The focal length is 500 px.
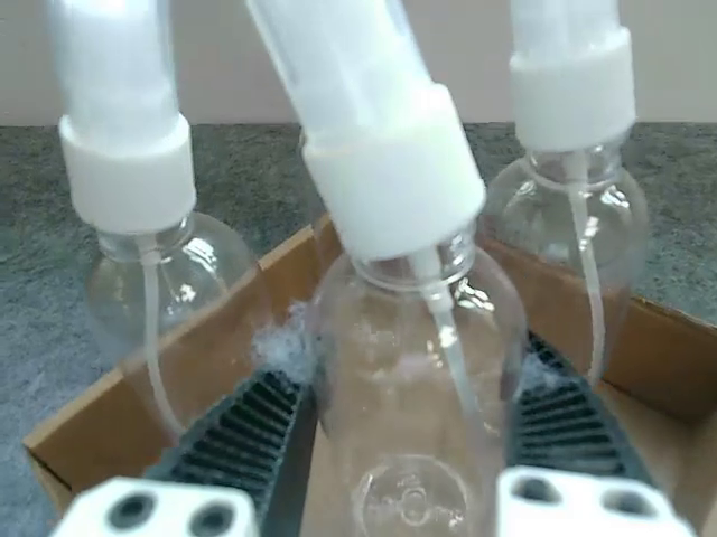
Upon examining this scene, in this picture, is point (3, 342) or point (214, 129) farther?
point (214, 129)

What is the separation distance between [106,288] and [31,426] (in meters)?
0.120

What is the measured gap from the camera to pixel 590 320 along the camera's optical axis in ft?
0.442

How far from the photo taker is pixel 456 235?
2.93 inches

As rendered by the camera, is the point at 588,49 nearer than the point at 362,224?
No

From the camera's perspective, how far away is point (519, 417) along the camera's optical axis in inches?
3.52

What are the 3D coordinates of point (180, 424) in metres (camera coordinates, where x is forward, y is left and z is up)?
(0.145, 0.050, -0.045)

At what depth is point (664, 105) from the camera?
29.6 centimetres

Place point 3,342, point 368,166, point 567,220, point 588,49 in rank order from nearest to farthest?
point 368,166
point 588,49
point 567,220
point 3,342

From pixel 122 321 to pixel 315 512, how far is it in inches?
3.44

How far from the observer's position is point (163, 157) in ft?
0.298

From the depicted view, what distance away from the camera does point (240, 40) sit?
0.319 metres

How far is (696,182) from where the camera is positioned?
0.258 meters

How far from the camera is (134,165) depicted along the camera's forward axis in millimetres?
89

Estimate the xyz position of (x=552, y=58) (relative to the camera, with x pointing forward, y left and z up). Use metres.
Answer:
(0.093, -0.036, 0.038)

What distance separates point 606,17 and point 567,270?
5.6 cm

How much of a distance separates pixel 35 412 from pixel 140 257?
0.134 metres

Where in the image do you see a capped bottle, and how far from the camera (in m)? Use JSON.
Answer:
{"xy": [412, 324], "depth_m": 0.083}
